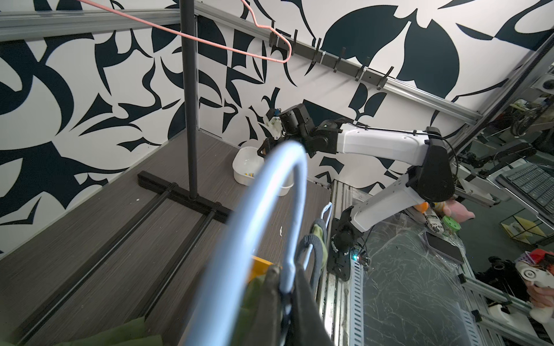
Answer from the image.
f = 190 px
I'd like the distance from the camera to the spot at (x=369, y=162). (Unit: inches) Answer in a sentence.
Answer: In camera coordinates, the spot at (x=369, y=162) has a depth of 32.1 inches.
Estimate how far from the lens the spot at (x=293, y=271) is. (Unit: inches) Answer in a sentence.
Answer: The distance between the lens and the spot at (x=293, y=271) is 3.2 inches.
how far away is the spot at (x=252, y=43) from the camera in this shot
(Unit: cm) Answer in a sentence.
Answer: The spot at (x=252, y=43) is at a depth of 67.0 centimeters.
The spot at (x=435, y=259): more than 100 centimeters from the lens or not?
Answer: no
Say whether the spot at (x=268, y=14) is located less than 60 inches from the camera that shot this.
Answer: yes
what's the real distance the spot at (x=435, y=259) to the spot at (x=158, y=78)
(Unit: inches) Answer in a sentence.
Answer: The spot at (x=435, y=259) and the spot at (x=158, y=78) are 46.2 inches apart.
